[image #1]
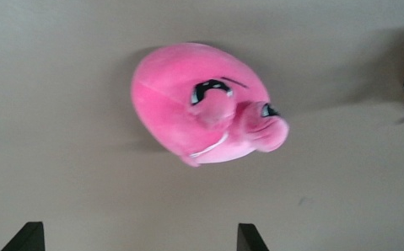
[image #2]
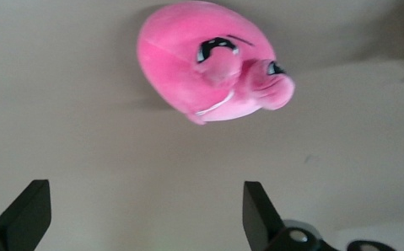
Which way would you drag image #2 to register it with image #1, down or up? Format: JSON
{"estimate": "down"}
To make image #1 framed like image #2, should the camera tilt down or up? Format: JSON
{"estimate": "down"}
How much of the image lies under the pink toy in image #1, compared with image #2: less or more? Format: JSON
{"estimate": "less"}
